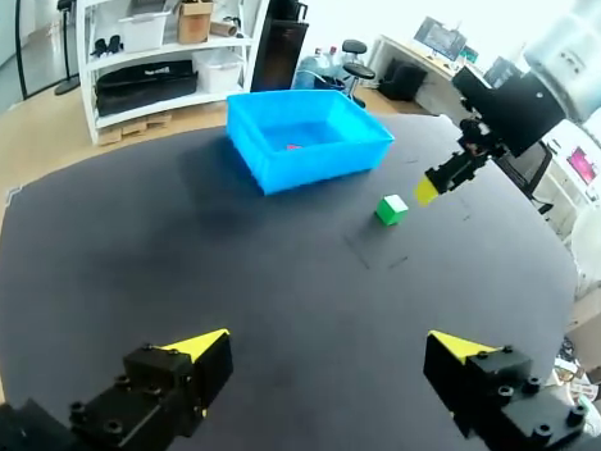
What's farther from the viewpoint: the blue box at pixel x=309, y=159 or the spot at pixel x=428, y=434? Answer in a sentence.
My answer is the blue box at pixel x=309, y=159.
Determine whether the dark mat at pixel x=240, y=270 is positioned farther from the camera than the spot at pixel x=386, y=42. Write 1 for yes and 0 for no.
0
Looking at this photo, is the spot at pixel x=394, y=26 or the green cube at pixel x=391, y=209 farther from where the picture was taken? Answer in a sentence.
The spot at pixel x=394, y=26 is the more distant one.
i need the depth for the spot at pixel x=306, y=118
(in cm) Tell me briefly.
Roughly 48.7 cm.
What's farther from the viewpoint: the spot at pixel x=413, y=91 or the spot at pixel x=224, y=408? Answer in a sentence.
The spot at pixel x=413, y=91 is the farther one.
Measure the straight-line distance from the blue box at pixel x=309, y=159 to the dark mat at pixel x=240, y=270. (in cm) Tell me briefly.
Just about 16.6 cm.
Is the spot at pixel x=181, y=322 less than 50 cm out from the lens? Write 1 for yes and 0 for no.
1
